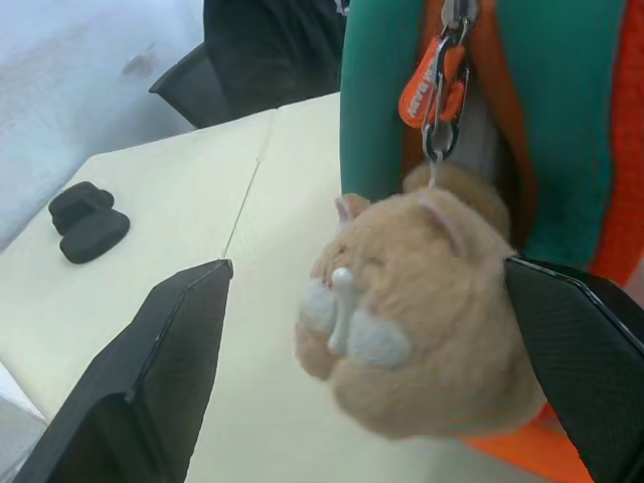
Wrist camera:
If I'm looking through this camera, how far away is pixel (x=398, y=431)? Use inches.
about 3.8 inches
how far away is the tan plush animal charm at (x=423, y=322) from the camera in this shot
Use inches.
about 3.6 inches
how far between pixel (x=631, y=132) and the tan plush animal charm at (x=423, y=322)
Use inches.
about 2.6 inches
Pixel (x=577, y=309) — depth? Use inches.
about 2.8 inches
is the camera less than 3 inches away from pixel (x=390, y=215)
no
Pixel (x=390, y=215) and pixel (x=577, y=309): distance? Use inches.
about 1.9 inches
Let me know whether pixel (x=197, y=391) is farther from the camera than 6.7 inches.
no
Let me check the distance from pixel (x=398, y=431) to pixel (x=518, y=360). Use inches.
about 1.3 inches
